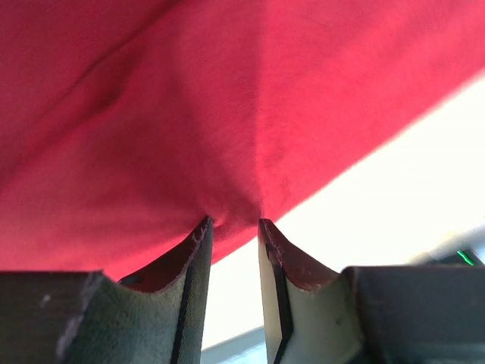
Query: gripper axis vs the cloth at (155, 115): inside 3.7 centimetres? Reply YES or NO.
Result: NO
Query: How much does the wrist need to advance for the fingertips to be even with the cloth at (155, 115)? Say it as you would aloud.
Result: One centimetre
